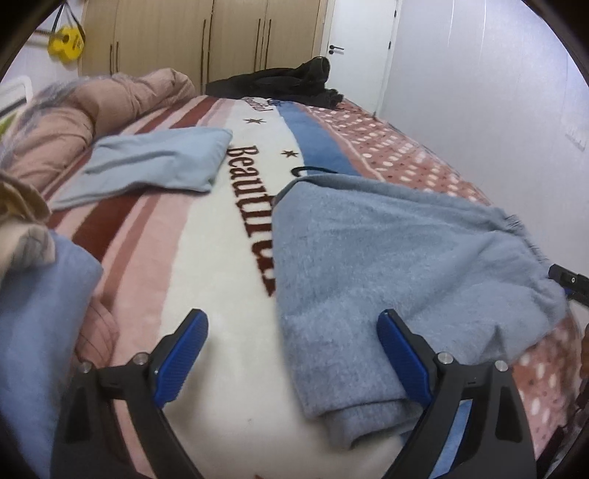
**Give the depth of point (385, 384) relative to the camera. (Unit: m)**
~0.083m

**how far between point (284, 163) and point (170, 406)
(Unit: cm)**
~31.0cm

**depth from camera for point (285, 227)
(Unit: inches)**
~6.5in

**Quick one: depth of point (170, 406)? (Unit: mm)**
~89mm

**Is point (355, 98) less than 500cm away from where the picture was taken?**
yes

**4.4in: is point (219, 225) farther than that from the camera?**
yes

